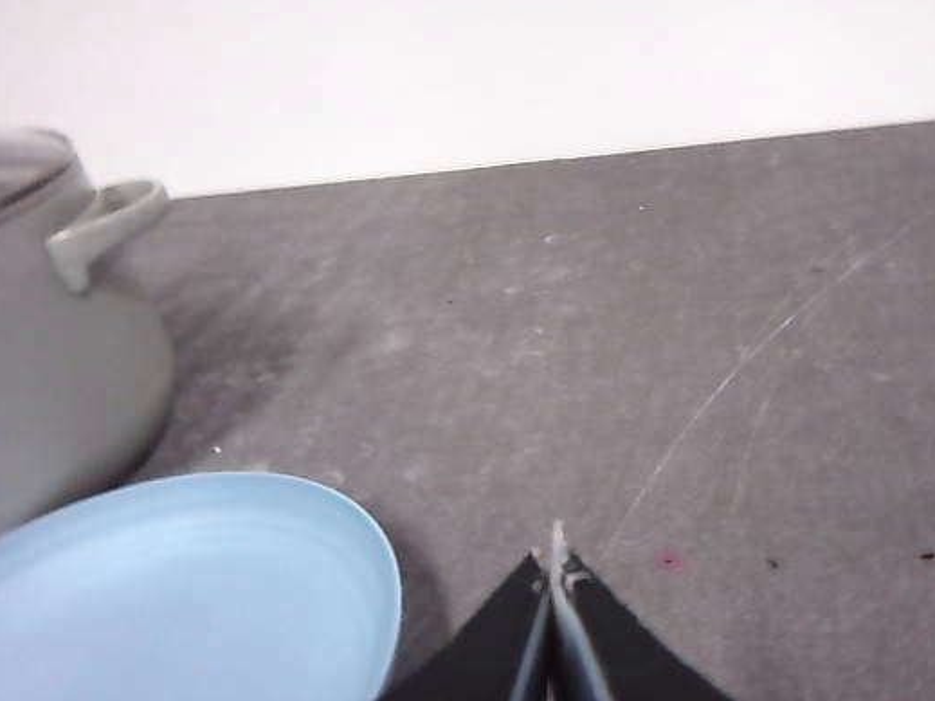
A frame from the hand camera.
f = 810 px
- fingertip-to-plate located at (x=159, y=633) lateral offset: 5.6 in to the left
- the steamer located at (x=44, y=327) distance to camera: 12.9 in
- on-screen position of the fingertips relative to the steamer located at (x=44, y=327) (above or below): below
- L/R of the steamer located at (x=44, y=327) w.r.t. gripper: left
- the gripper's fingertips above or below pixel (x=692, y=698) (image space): above
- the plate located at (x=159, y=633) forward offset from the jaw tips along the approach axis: 5.2 in
